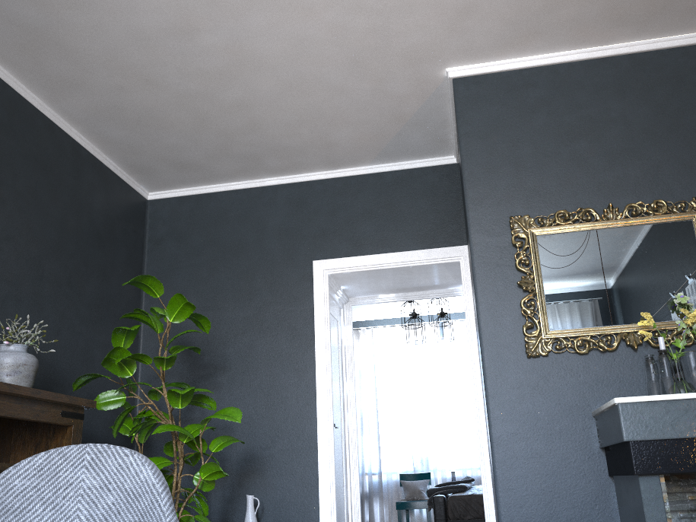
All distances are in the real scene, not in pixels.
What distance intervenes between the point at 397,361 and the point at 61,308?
227 inches

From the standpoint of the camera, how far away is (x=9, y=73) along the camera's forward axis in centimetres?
387

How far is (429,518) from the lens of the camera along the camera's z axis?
8019 millimetres

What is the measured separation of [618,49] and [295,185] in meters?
2.50

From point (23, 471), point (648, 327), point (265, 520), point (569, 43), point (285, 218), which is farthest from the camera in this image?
point (285, 218)

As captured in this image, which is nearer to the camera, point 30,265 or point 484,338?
point 484,338

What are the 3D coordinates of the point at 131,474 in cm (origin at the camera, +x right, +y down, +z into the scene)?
(-52, 51, 162)

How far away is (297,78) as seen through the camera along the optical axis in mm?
4033

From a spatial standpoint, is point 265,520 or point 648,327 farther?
point 265,520

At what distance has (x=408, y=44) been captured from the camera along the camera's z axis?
376cm

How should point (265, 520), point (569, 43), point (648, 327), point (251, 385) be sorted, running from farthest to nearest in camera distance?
point (251, 385) → point (265, 520) → point (569, 43) → point (648, 327)

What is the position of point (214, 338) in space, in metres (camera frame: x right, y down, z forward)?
(-0.98, 0.58, 5.00)

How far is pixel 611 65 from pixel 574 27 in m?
0.35

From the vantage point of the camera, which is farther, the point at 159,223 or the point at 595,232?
the point at 159,223

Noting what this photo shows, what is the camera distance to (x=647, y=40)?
12.5 ft

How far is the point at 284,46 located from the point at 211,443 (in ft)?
7.32

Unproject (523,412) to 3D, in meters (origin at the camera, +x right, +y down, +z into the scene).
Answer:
(0.88, 0.75, 3.35)

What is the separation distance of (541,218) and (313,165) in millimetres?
2061

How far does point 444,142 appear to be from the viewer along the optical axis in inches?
191

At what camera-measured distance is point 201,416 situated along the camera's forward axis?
15.9 feet

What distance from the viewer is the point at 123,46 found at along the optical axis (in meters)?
3.68

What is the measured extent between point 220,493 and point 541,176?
2.99 metres

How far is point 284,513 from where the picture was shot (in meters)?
4.53
